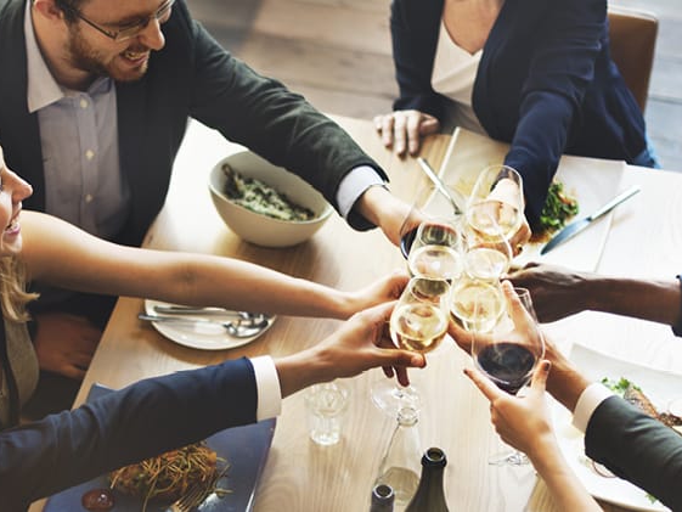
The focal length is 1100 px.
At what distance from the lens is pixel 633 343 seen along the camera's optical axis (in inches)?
80.7

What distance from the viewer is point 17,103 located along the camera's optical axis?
2.12 m

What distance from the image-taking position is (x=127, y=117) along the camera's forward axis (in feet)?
7.52

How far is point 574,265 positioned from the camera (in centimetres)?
215

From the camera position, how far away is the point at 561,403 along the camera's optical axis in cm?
183

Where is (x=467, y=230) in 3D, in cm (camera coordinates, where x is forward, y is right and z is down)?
(194, 22, -5)

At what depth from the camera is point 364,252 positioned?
7.26ft

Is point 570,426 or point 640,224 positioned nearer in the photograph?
point 570,426

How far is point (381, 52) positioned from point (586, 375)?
2.52 m

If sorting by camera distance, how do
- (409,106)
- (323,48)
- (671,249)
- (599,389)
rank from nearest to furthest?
(599,389) < (671,249) < (409,106) < (323,48)

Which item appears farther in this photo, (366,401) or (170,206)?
(170,206)

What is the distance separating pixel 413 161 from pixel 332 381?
0.73 metres

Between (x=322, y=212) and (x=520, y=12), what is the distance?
0.69 metres

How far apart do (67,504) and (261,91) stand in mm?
981

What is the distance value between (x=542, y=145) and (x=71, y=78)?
97 centimetres

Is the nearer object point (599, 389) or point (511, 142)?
point (599, 389)

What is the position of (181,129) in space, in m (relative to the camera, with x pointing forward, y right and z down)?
(2.38, -0.34, -0.27)

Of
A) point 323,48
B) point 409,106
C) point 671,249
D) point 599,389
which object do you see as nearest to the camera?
point 599,389

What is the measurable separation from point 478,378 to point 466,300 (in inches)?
6.9

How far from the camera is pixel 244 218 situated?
7.02ft

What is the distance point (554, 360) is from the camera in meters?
1.81

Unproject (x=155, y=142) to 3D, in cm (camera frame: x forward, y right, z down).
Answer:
(230, -39, -24)

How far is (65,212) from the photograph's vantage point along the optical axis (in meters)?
2.32
